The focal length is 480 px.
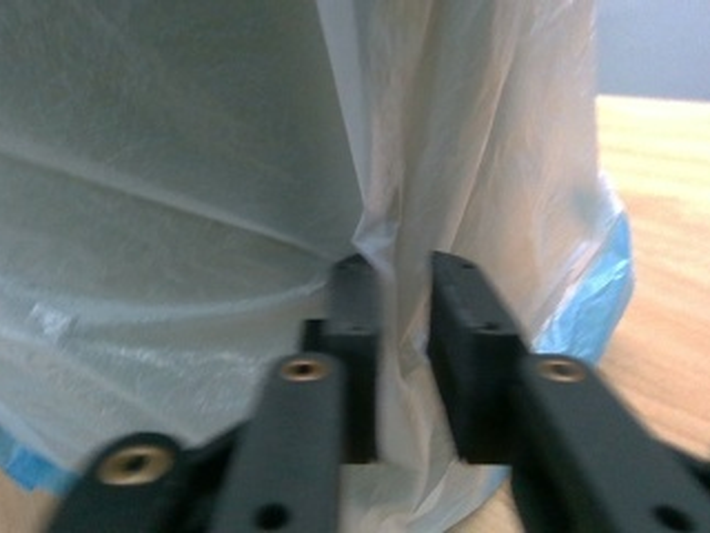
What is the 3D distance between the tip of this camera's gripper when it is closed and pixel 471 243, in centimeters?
2.2

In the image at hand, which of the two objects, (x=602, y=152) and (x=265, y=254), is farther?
(x=602, y=152)

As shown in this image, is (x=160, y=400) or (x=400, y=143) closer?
(x=400, y=143)

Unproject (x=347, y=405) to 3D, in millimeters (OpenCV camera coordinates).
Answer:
(-1, 22, 76)

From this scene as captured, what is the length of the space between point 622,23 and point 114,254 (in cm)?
185.9

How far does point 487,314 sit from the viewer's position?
0.079 meters

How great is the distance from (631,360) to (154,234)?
20.7cm

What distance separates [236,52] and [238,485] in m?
0.064

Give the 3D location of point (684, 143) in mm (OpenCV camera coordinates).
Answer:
(262, -98, 378)

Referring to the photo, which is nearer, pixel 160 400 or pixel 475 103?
pixel 475 103

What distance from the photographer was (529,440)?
6.4 centimetres

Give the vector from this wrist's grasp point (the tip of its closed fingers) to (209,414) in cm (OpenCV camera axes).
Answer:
(-4.4, 2.8, 0.2)

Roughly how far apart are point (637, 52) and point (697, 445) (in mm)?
1744

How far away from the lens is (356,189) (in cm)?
9.1

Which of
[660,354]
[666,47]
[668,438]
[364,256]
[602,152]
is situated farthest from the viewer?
[666,47]

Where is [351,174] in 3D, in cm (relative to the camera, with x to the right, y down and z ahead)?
(-0.1, -1.7, 9.0)

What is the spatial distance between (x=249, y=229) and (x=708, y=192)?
0.336m

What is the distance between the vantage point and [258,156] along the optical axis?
0.287ft

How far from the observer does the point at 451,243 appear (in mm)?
108

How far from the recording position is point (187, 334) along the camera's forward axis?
4.20 inches

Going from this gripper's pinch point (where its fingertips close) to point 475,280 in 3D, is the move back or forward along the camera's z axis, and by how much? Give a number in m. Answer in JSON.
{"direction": "back", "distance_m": 0.021}

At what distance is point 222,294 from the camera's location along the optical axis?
10.2cm

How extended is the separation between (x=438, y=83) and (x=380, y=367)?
0.172ft

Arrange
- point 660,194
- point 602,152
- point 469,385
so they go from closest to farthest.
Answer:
point 469,385 < point 660,194 < point 602,152

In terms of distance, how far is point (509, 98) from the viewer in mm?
107

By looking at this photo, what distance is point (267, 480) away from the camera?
0.165 feet

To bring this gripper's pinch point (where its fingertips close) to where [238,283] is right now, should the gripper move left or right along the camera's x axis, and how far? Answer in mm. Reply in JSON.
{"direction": "left", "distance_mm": 34}
